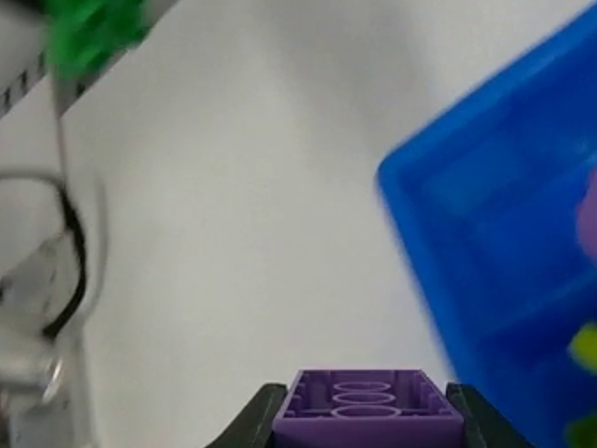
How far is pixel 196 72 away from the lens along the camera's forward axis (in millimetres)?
597

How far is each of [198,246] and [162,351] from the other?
0.259 feet

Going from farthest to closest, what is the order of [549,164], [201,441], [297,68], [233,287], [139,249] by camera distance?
[139,249] > [297,68] > [233,287] > [201,441] > [549,164]

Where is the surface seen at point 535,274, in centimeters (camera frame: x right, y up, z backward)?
(11.7, -2.5, -33.5)

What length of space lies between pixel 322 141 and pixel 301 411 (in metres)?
0.353

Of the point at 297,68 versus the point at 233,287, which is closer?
the point at 233,287

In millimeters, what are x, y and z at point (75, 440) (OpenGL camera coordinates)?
(-165, -160, -524)

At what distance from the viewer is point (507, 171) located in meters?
0.333

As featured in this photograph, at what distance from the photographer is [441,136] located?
306 mm

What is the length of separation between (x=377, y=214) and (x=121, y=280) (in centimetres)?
24.0

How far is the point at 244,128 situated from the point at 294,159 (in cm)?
6.3

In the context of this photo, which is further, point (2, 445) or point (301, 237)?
point (2, 445)

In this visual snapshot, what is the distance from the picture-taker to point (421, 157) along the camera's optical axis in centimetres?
31.1

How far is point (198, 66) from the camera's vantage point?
0.597 metres

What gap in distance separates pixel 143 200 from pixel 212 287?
0.126 m

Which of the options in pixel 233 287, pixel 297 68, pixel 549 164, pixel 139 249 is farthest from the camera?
pixel 139 249

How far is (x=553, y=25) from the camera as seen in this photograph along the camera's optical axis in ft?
1.271

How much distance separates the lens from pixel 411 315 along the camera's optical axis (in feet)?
1.245

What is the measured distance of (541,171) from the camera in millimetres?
338

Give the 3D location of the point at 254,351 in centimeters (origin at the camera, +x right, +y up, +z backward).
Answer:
(-2.7, -8.1, -44.6)

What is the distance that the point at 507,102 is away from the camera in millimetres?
297

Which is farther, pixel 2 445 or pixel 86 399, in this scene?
pixel 2 445

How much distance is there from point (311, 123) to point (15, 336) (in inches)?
10.93
